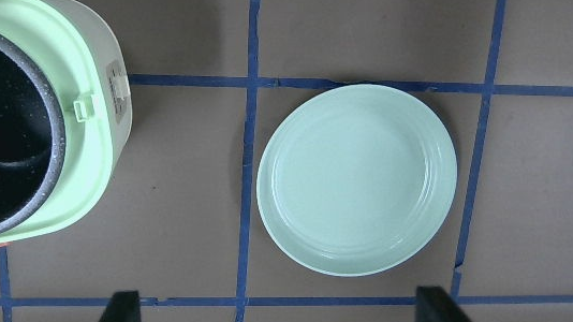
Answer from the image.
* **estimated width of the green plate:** 20.4 cm
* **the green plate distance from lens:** 50.5 cm
